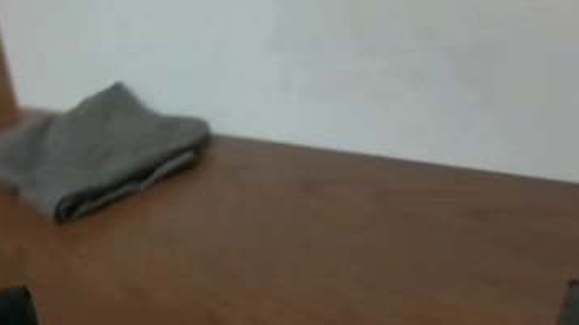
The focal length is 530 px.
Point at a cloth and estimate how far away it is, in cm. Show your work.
Location: (74, 160)
Endpoints: (1, 186), (185, 118)
Span in pixels = sqrt((185 - 1)**2 + (186 - 118)**2) = 196 px
Actual span ~ 25.4 cm
Distance from the camera = focal length * actual span / span in pixels = 530 * 25.4 / 196 = 68.7 cm
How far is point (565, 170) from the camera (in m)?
0.56
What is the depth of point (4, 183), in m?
0.66
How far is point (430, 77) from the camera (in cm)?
60.4
